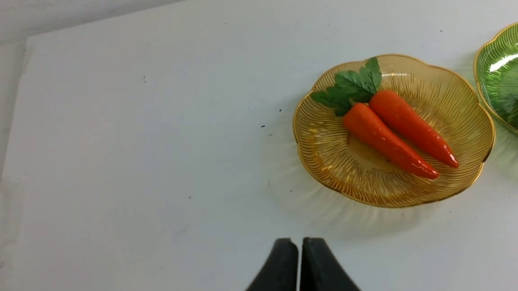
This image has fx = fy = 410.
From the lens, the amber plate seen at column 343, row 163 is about 511 millimetres away.
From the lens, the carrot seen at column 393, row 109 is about 496 millimetres away.
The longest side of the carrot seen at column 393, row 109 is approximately 123 millimetres.
